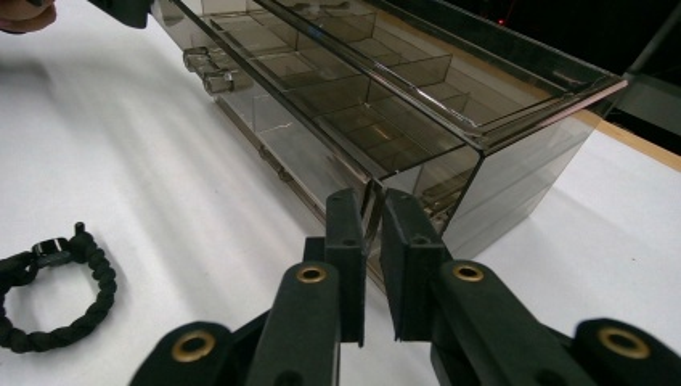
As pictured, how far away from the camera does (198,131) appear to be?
0.884 feet

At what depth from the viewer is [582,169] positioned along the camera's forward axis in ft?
0.975

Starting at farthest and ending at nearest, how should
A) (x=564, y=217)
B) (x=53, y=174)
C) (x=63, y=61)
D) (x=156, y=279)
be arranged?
(x=63, y=61), (x=564, y=217), (x=53, y=174), (x=156, y=279)

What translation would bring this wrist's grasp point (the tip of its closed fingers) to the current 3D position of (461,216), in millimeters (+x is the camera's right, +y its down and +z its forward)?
(36, 0, 15)

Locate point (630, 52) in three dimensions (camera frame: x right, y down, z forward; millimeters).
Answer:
(1203, -585, 1429)

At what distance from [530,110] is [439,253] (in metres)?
0.090

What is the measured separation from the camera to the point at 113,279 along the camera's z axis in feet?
0.547

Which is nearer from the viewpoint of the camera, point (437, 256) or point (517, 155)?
point (437, 256)

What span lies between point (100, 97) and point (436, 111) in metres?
0.293

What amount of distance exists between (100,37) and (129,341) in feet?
1.110

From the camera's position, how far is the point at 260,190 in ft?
0.760

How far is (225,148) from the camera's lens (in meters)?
0.258

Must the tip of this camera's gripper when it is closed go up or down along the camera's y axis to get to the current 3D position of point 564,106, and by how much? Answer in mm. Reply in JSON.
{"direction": "up", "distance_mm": 44}

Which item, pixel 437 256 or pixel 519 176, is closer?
pixel 437 256

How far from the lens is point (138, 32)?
376 millimetres

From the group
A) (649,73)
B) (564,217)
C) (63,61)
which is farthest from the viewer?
(649,73)

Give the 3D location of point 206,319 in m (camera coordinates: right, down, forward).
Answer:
(-0.063, 0.060, 0.166)

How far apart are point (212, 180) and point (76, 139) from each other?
0.350 ft

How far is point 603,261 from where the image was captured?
0.735 ft

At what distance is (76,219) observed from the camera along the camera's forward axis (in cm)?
19.7

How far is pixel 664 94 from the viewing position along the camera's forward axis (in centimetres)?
128.5

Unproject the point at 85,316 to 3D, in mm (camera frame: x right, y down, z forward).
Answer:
(-110, 53, 150)

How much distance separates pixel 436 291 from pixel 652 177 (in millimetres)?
347

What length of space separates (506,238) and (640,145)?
0.902 ft

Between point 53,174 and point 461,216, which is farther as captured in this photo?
point 53,174

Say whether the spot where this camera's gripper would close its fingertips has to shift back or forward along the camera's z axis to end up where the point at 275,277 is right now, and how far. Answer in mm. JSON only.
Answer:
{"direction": "forward", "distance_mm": 74}

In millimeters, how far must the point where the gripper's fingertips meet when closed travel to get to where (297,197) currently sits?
124
